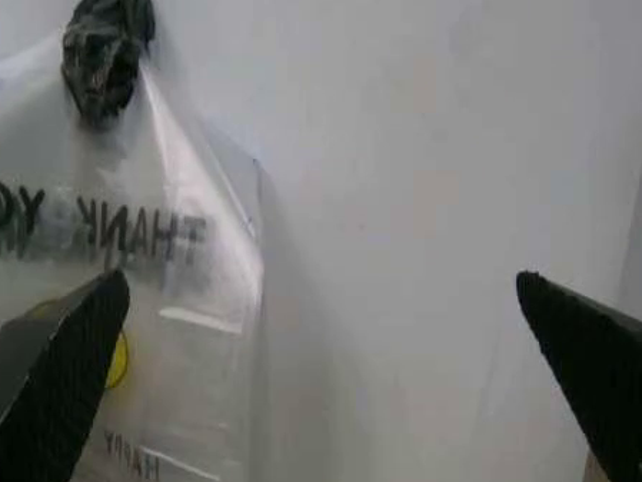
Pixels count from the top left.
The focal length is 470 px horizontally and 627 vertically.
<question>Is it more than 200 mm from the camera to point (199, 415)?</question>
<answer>Yes.</answer>
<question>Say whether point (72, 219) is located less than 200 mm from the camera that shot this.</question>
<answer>No.</answer>
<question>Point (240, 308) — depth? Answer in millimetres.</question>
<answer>361 mm.</answer>
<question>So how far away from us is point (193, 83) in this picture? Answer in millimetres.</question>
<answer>429 mm.</answer>
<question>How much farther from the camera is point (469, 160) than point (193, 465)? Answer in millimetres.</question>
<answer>101 mm.</answer>
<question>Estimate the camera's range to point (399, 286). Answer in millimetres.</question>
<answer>466 mm.</answer>
